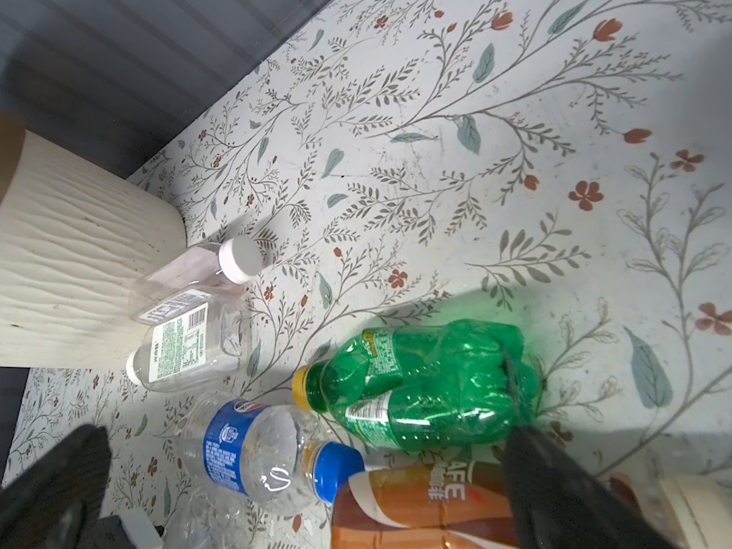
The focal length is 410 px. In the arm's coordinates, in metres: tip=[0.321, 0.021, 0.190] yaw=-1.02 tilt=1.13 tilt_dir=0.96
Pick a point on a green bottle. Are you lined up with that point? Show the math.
Green bottle: at (423, 389)
Going straight down, the gripper lands at: (532, 458)
Offset right in the picture ≈ -0.035 m
Offset up in the picture ≈ 0.030 m
Picture right, in the arm's axes = (cos(yaw), sin(yaw)) = (cos(-1.02), sin(-1.02)) = (0.523, -0.852)
Picture up, in the arm's axes = (-sin(yaw), cos(yaw)) = (0.852, 0.523)
Move = offset right × picture right + offset up × picture up = -0.035 × (0.523, -0.852) + 0.030 × (0.852, 0.523) = (0.007, 0.046) m
New position = tip + move = (0.321, 0.021) + (0.007, 0.046) = (0.328, 0.067) m
Distance to move = √(0.007² + 0.046²) = 0.047 m
Lined up (within 0.02 m)? 0.047 ≥ 0.02, so no
